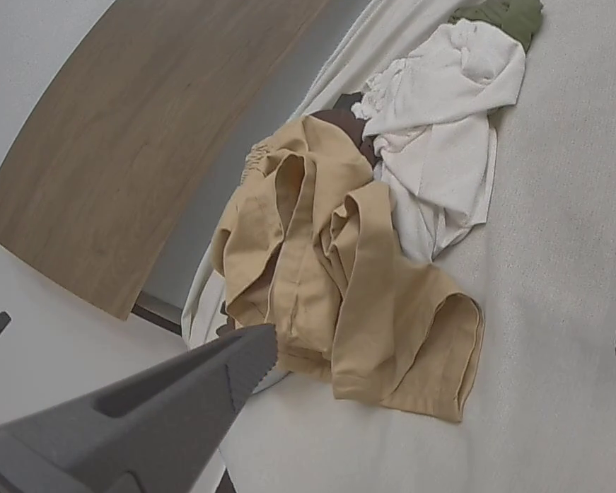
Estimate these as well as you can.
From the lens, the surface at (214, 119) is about 0.817 metres away.
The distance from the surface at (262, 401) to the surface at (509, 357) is 0.303 metres.
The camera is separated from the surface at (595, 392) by 0.149 metres.
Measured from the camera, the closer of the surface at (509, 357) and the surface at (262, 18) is the surface at (509, 357).
